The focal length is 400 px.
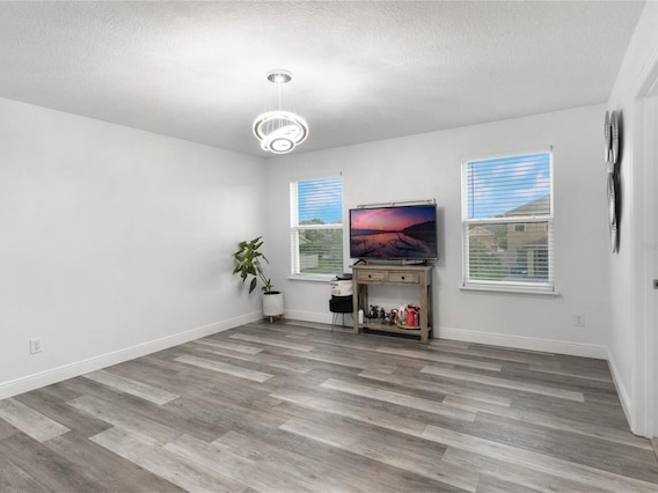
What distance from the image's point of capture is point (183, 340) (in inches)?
188

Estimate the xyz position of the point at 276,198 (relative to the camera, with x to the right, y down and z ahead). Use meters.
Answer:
(-0.81, -0.74, 6.06)

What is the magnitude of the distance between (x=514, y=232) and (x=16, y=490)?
15.2 ft

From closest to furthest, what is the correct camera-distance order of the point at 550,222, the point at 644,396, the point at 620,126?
the point at 644,396, the point at 620,126, the point at 550,222

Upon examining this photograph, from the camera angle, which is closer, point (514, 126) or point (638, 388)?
point (638, 388)

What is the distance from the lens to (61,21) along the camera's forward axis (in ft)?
6.97

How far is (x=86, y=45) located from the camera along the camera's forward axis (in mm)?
2394

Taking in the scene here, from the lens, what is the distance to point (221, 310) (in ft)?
17.5

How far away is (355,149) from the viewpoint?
5.35 metres

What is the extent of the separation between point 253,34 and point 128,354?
3457mm

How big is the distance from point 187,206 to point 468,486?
13.5 feet

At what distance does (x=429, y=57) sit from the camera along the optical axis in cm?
276

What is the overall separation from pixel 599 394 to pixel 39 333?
4.68 meters

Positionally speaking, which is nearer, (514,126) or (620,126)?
(620,126)

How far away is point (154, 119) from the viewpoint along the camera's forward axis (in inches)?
156

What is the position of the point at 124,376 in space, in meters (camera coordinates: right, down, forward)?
(-1.92, 1.22, 3.66)

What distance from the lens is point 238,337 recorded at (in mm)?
4976

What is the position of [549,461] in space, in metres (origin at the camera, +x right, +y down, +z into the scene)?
(1.23, 1.21, 2.28)

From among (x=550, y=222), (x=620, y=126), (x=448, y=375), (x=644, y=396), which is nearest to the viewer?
(x=644, y=396)

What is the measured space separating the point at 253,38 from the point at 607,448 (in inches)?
126

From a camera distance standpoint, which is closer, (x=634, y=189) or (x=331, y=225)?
(x=634, y=189)

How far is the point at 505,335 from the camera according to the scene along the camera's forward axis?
14.7ft

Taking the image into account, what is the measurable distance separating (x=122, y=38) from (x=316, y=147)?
330 centimetres
